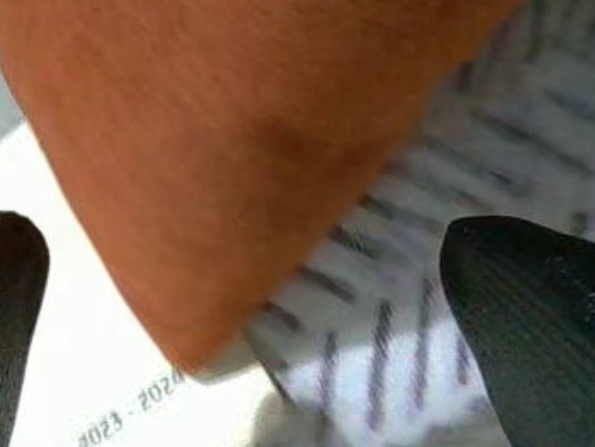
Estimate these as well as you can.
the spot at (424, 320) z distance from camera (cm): 20.0
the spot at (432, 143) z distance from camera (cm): 20.7
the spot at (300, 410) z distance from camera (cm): 19.5
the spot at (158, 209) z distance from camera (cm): 15.0
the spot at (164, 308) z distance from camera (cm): 17.5
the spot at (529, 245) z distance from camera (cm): 8.9
